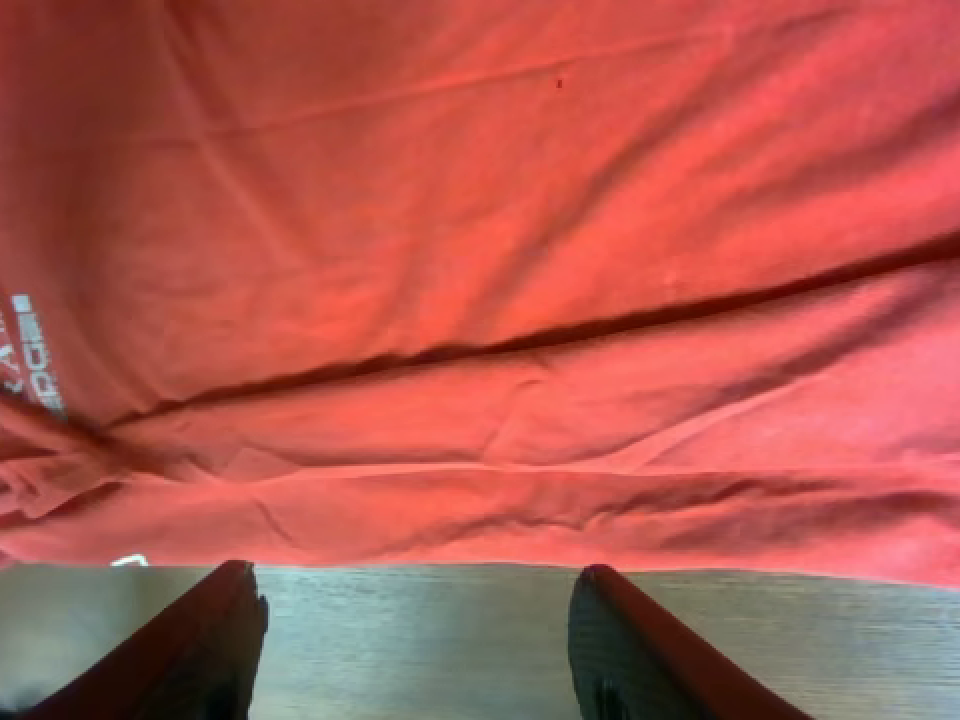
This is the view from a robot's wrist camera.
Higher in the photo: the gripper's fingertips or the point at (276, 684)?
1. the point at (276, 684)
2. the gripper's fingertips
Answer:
2. the gripper's fingertips
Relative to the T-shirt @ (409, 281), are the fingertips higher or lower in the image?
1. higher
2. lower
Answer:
2. lower
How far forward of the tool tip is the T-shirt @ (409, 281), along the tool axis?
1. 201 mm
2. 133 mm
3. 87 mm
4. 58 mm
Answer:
1. 201 mm
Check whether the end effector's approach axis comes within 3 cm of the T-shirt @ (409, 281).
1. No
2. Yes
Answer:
2. Yes
